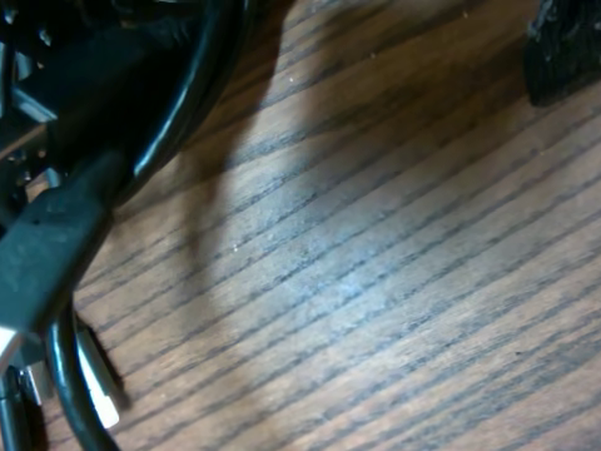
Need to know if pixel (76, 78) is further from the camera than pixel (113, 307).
No
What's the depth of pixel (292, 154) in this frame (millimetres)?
Approximately 108 millimetres
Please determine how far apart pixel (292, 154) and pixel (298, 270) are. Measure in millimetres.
Approximately 31 millimetres
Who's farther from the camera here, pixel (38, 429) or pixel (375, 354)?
Pixel (38, 429)
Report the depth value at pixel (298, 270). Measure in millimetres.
Approximately 110 millimetres
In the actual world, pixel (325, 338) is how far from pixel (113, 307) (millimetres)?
Approximately 63 millimetres
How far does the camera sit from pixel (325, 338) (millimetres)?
Approximately 111 millimetres
